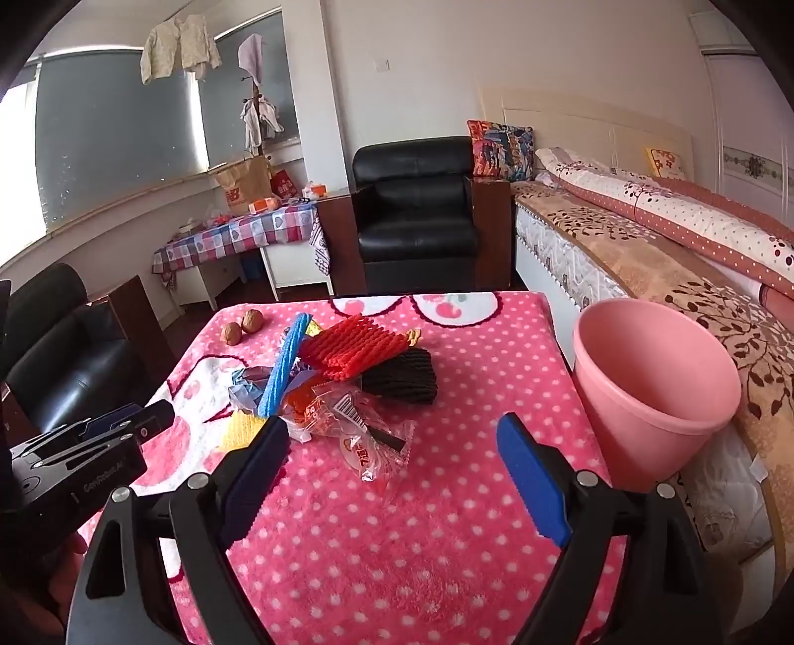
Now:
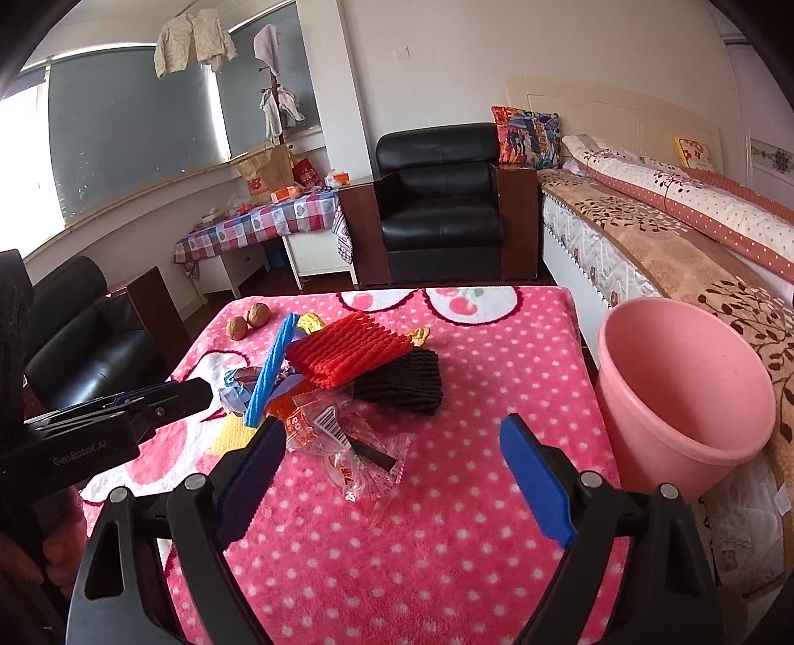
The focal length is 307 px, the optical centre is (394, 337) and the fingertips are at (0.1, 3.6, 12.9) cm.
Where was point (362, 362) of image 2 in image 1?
[369, 357]
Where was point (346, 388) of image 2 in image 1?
[356, 380]
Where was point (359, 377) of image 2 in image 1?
[366, 371]
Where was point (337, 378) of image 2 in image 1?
[351, 370]
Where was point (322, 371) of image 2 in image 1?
[337, 364]
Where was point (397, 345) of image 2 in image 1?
[397, 343]
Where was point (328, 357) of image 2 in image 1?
[340, 352]
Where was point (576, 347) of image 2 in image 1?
[553, 343]
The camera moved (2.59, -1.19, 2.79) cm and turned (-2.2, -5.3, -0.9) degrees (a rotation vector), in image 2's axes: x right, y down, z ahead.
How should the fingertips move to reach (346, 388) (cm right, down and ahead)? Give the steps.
Same point in image 1: (356, 380)
Lens distortion: small
With the camera's turn undone = (356, 380) rotated by (2.2, 5.3, 0.9) degrees = (384, 367)
Parallax in x = 384 − 346 = 38 px
Pixels from centre = 384 − 394 = -10 px
Depth = (focal length × move right − pixels from centre × move ahead) ÷ parallax = (307 × 2.59 − (-10) × 2.79) ÷ 38 = (795.13 − (-27.9)) ÷ 38 = 823.03 ÷ 38 = 21.7 cm
Right of the camera = (x − centre x) × depth ÷ focal length = (346 − 394) × 21.7 ÷ 307 = -3.4 cm
Down from the camera = (y − centre y) × depth ÷ focal length = (388 − 337) × 21.7 ÷ 307 = 3.6 cm
Offset = (right, down, depth) − fingertips = (-3.4, 3.6, 21.7) − (0.1, 3.6, 12.9) = (-3.5, 0.0, 8.8) cm
Between the fingers? no
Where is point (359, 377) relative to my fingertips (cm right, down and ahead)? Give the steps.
Same point in image 1: (366, 371)
Lens distortion: small
With the camera's turn undone = (366, 371) rotated by (2.2, 5.3, 0.9) degrees = (394, 359)
Parallax in x = 394 − 359 = 35 px
Pixels from centre = 394 − 394 = 0 px
Depth = (focal length × move right − pixels from centre × move ahead) ÷ parallax = (307 × 2.59 − 0 × 2.79) ÷ 35 = (795.13 − 0) ÷ 35 = 795.13 ÷ 35 = 22.7 cm
Right of the camera = (x − centre x) × depth ÷ focal length = (359 − 394) × 22.7 ÷ 307 = -2.6 cm
Down from the camera = (y − centre y) × depth ÷ focal length = (377 − 337) × 22.7 ÷ 307 = 3.0 cm
Offset = (right, down, depth) − fingertips = (-2.6, 3.0, 22.7) − (0.1, 3.6, 12.9) = (-2.7, -0.6, 9.8) cm
Between the fingers? no
